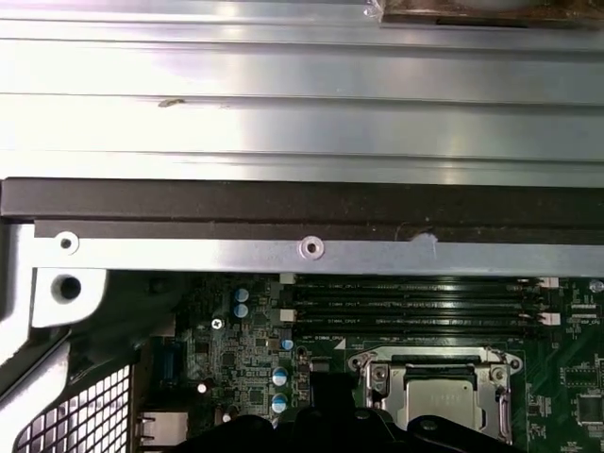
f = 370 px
1. which one closer to camera, point column 557, row 325 or the case wall @ column 284, row 202?
the case wall @ column 284, row 202
2. Tell me the distance between the camera and point column 555, row 91.
about 262 millimetres
3. What's the extra depth of point column 250, row 360 beyond point column 269, row 203?
about 143 millimetres
4. Estimate how far from the lens point column 423, row 117 is.
about 261 millimetres
5. Is point column 37, row 389 nearer to the camera than point column 528, row 382, or the other way round?
point column 37, row 389
6. What is the direct line distance between point column 37, row 389 and the case wall @ column 284, row 202?
about 75 millimetres
